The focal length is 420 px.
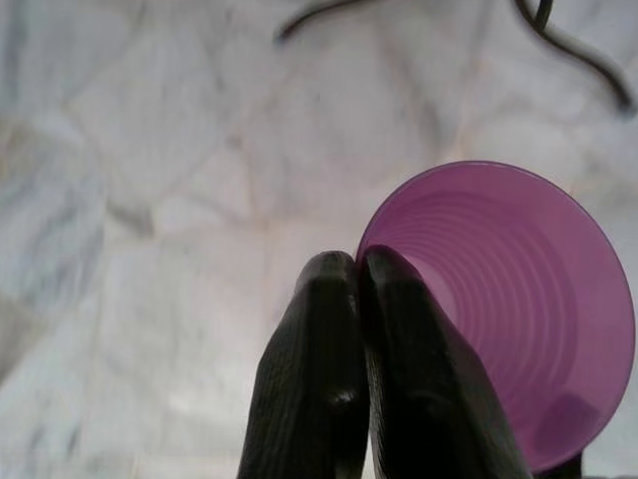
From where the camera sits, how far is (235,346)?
27.41 inches

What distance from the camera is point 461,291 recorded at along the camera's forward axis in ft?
0.49

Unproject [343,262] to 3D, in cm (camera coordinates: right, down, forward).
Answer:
(0.5, 0.5, 8.4)

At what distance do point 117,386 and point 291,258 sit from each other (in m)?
0.38

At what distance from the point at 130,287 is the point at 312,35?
59.8 centimetres

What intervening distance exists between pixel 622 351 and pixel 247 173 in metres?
0.71

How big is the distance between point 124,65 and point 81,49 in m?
0.11

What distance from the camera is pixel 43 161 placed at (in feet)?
2.72

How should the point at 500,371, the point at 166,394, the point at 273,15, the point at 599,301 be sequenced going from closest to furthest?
the point at 599,301, the point at 500,371, the point at 166,394, the point at 273,15

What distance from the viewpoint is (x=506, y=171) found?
11.2 cm

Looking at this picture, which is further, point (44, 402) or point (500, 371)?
point (44, 402)

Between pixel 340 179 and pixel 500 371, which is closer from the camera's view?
pixel 500 371

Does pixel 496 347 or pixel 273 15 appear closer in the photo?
pixel 496 347

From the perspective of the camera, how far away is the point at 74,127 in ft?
2.72

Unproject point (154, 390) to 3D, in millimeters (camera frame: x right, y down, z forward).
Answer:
(-282, 259, 707)

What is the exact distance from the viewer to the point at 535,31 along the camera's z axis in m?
0.61

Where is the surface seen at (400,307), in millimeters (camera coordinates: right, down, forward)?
(14, 11, 67)

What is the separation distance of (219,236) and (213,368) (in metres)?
0.23

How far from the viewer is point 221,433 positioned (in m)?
0.67

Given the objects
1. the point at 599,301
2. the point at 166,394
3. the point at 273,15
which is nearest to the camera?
the point at 599,301

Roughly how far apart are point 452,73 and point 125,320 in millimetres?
759

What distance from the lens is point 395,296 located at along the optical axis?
6.9cm

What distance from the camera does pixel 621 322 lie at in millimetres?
100
